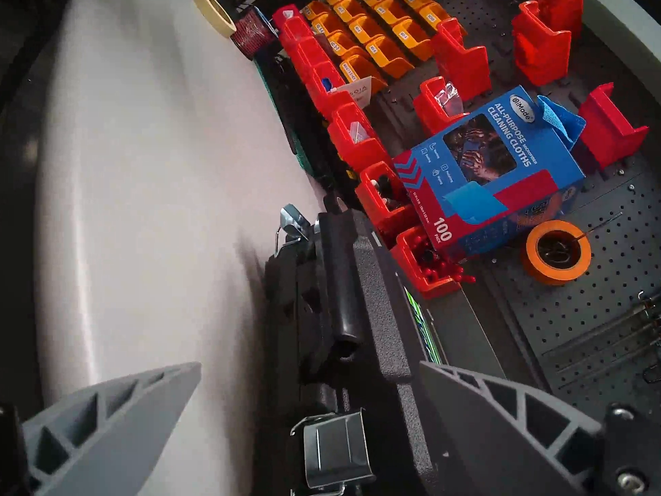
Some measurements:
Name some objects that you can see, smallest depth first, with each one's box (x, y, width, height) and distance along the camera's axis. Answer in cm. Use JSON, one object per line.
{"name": "red plastic bin", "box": [579, 82, 70, 87], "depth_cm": 46.1}
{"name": "red plastic bin", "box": [512, 1, 60, 85], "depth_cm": 51.8}
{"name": "orange tape roll", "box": [522, 220, 70, 66], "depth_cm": 55.0}
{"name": "red plastic bin", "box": [355, 162, 64, 86], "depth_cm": 56.0}
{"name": "red plastic bin", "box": [413, 76, 55, 59], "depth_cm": 57.1}
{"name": "red plastic bin", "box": [432, 18, 60, 83], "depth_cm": 59.3}
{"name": "red plastic bin", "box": [328, 103, 63, 71], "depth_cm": 62.5}
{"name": "yellow plastic bin", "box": [419, 2, 48, 34], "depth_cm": 67.6}
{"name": "yellow plastic bin", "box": [393, 18, 40, 43], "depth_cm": 73.6}
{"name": "yellow plastic bin", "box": [366, 36, 47, 43], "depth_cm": 76.6}
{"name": "yellow plastic bin", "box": [349, 16, 36, 29], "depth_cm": 78.7}
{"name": "yellow plastic bin", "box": [340, 54, 47, 40], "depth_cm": 79.0}

